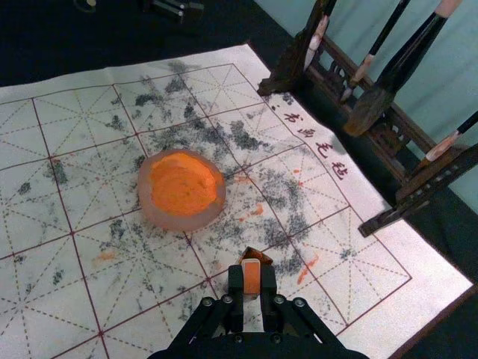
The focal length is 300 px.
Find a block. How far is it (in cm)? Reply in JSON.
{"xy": [252, 274], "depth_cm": 15.2}
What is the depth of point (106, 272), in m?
0.266
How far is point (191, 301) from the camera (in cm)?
26.6
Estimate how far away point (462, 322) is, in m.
0.296
